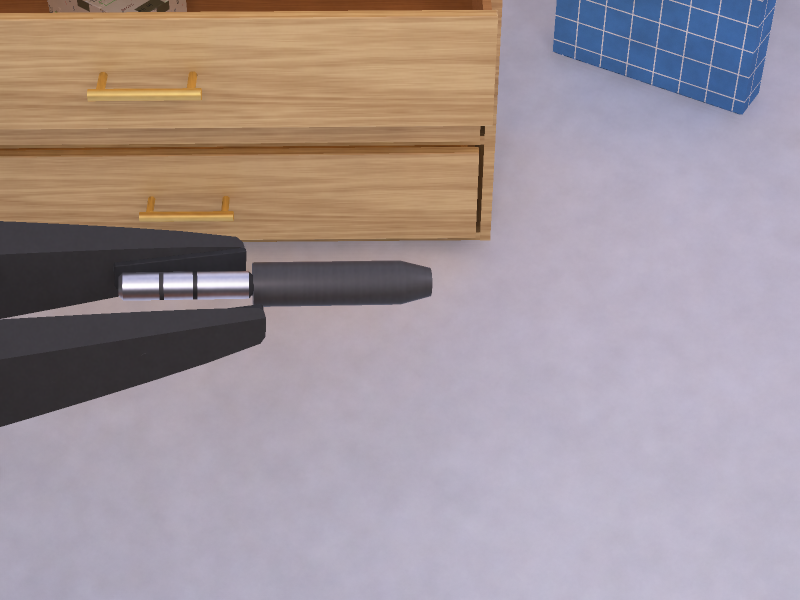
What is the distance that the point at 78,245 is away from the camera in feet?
1.174

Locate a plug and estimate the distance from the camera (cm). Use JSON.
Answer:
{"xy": [289, 284], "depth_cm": 36.0}

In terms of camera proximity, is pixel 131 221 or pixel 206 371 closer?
pixel 206 371

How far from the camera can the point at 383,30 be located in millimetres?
1430

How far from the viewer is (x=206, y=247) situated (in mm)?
366

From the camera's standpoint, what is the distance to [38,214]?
1.770 metres

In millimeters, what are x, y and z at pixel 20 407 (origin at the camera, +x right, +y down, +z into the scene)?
(-80, 23, 338)

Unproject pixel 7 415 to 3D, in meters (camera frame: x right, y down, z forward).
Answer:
(-0.083, 0.024, 0.338)

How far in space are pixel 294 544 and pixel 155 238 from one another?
1166mm

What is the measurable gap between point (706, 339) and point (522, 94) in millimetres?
471

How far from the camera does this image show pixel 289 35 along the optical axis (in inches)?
56.40

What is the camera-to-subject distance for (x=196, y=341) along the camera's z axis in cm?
34.7

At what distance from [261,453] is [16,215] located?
1.375 feet

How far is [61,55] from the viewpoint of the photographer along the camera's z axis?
144.4cm

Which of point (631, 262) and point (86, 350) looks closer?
point (86, 350)

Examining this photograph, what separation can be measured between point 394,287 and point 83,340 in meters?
0.072

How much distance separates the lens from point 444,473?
156.8 centimetres

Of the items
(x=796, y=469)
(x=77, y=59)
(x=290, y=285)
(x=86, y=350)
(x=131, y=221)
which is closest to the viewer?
(x=86, y=350)
